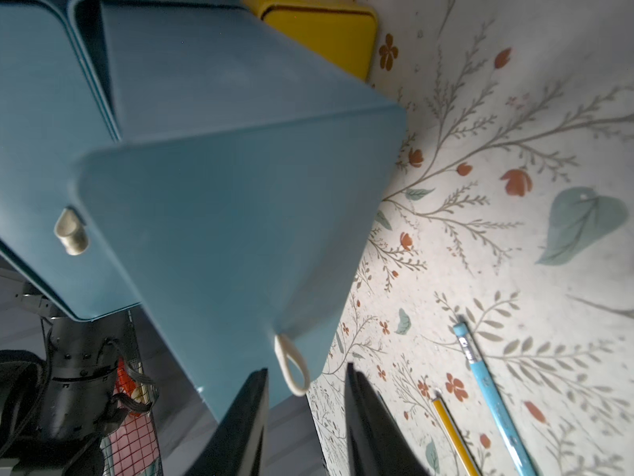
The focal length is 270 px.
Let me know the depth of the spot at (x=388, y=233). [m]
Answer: 0.200 meters
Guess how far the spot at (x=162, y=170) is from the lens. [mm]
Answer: 43 millimeters
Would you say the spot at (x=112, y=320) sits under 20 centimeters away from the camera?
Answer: nope
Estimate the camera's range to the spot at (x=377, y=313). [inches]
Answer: 9.5 inches
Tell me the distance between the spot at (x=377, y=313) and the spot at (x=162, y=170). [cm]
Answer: 22.7 centimeters
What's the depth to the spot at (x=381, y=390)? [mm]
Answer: 271 millimeters
